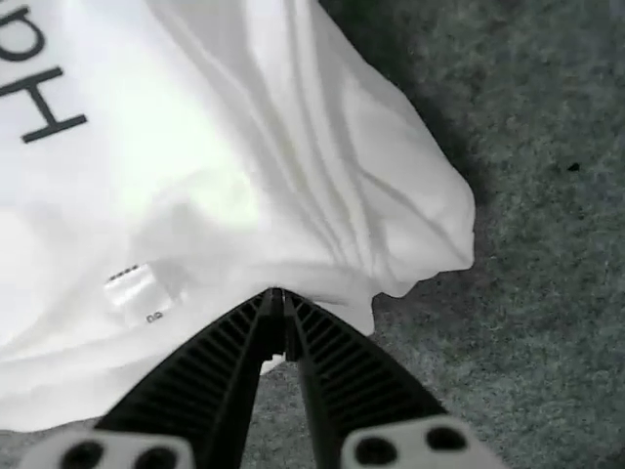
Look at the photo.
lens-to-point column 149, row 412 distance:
8.5 cm
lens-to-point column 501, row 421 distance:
19.4 cm
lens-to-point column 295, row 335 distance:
11.6 cm
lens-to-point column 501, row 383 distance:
18.6 cm
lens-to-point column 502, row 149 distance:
14.5 cm
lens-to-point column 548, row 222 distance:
15.6 cm
